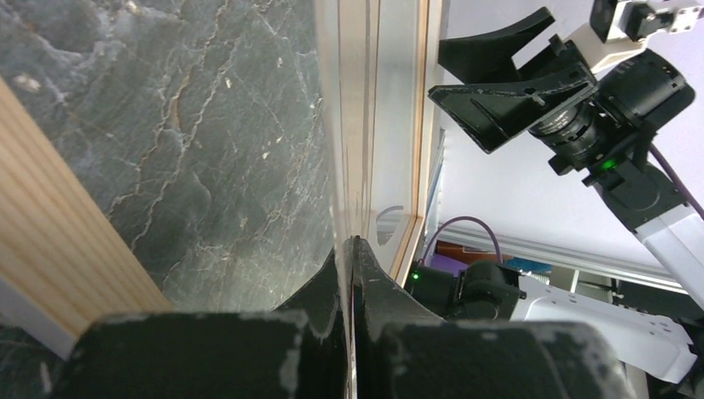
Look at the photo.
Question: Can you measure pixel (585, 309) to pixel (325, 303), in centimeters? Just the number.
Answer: 48.8

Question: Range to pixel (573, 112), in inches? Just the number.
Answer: 13.6

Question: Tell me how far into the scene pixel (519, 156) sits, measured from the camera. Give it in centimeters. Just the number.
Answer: 69.5

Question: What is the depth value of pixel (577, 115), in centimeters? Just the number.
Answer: 35.0

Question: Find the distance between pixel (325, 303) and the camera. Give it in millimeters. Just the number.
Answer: 81

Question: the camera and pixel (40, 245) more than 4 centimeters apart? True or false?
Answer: true

